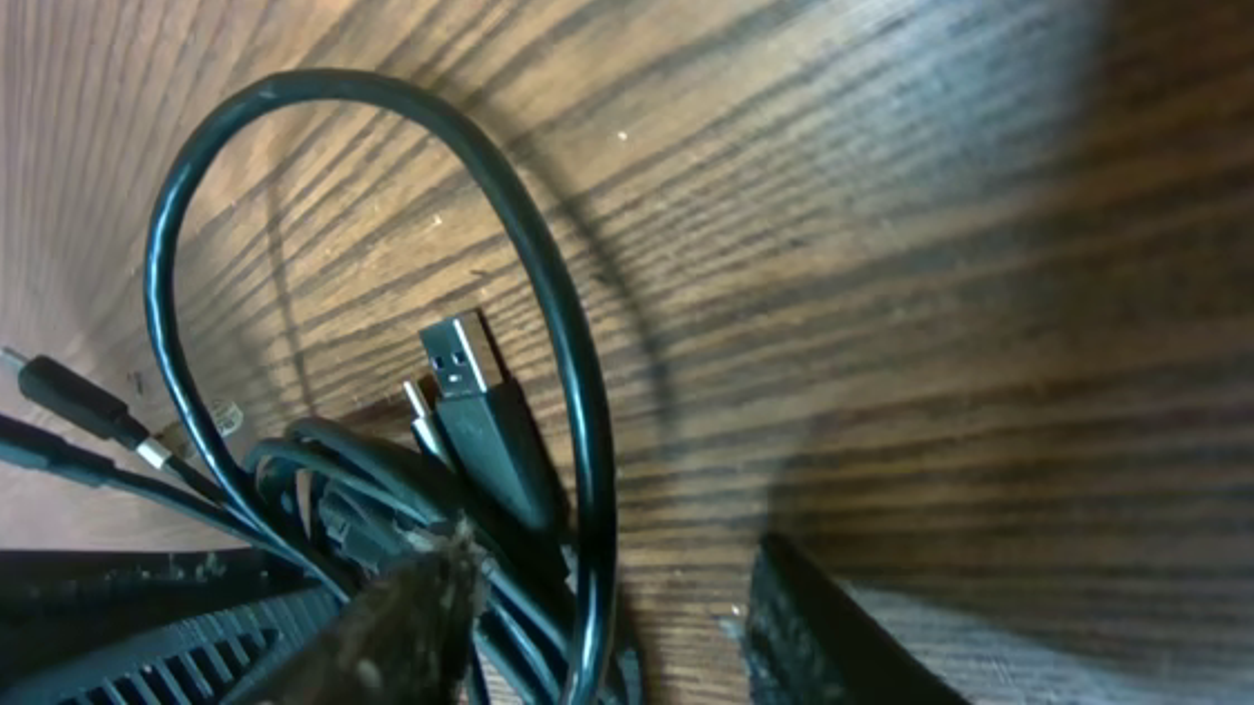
physical length of the small connector at x=483, y=413: 3.9 centimetres
the small connector at x=483, y=413 range from camera: 12.0 centimetres
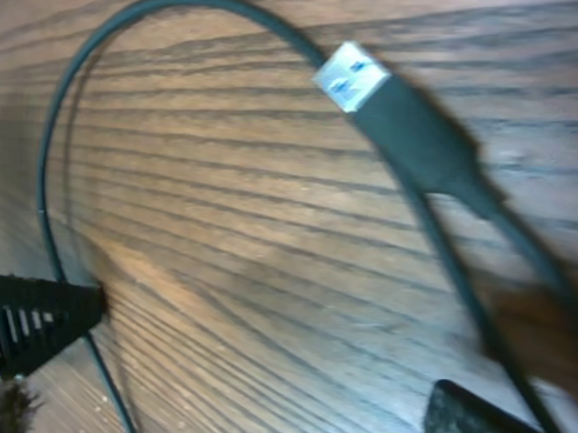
the silver USB plug at x=349, y=77 range from camera: 10.2 centimetres
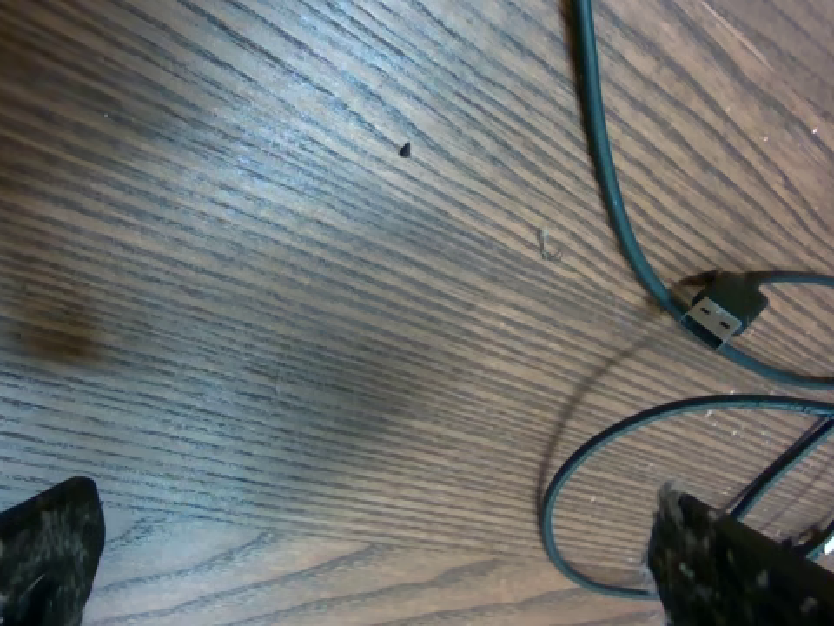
the plug at x=727, y=305 range from camera: 15.9 centimetres
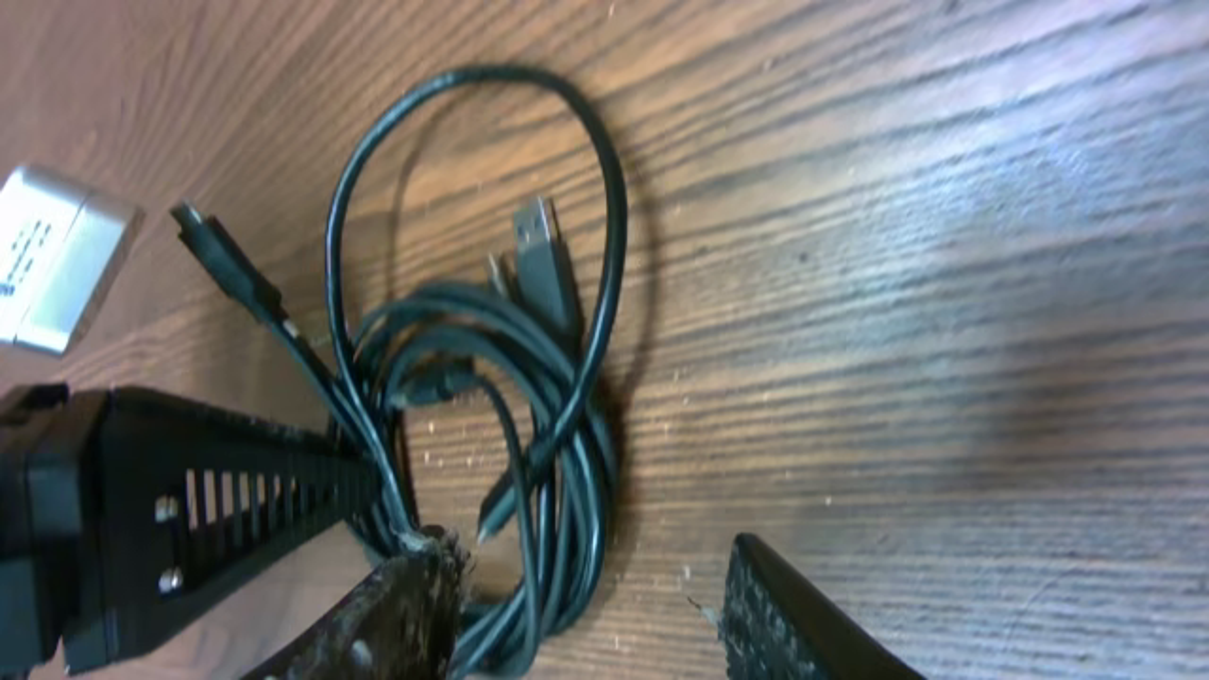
the small connector at x=548, y=295 range from camera: 17.2 centimetres
